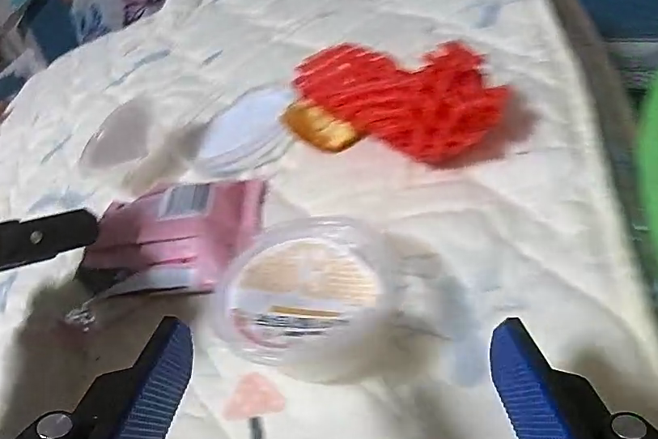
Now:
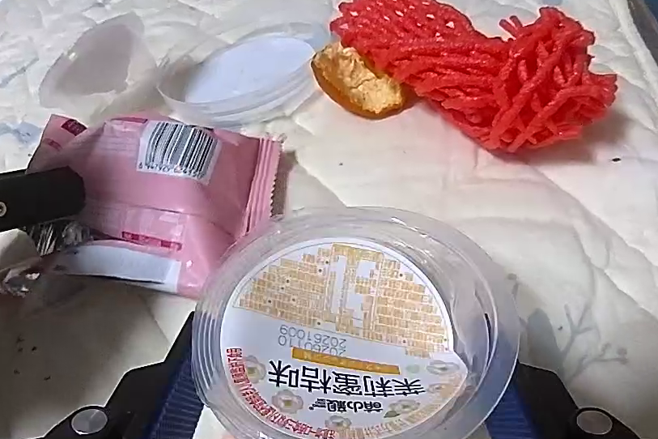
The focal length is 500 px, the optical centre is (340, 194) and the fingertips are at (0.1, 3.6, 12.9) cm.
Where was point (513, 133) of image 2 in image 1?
[429, 147]
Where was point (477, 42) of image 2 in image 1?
[398, 80]
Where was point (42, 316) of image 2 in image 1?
[102, 336]
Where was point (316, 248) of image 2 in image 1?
[285, 247]
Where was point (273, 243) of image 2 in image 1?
[257, 247]
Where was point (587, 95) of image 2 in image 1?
[478, 107]
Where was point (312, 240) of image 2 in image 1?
[282, 243]
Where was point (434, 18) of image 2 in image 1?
[368, 65]
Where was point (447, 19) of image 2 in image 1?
[379, 64]
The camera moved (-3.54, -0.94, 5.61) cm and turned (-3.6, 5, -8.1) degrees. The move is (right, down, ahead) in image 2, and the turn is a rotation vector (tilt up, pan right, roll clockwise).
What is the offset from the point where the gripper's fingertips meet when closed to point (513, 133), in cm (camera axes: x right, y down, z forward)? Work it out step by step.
In image 1: (429, 147)
Lens distortion: small
Without the rotation = (429, 147) rotated by (3.6, -5, 8.1) degrees = (393, 126)
Parallax in x = 393 − 513 = -120 px
Pixels from centre = 393 − 340 = 53 px
Depth = (focal length × move right − pixels from centre × move ahead) ÷ parallax = (500 × (-3.54) − 53 × 5.61) ÷ (-120) = (-1770 − 297.33) ÷ (-120) = -2067.33 ÷ (-120) = 17.2 cm
Right of the camera ≈ 6.2 cm
Down from the camera ≈ -2.2 cm
Offset = (right, down, depth) − fingertips = (6.2, -2.2, 17.2) − (0.1, 3.6, 12.9) = (6.1, -5.8, 4.3) cm
If I closed now, would that point be between the fingertips? no
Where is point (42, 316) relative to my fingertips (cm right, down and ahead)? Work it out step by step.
In image 1: (102, 336)
Lens distortion: too large to triangulate
Estimated depth ≈ 17.5 cm
Right of the camera ≈ -12.3 cm
Down from the camera ≈ 5.0 cm
Offset = (right, down, depth) − fingertips = (-12.3, 5.0, 17.5) − (0.1, 3.6, 12.9) = (-12.4, 1.4, 4.6) cm
If I closed now, would that point be between the fingertips? no
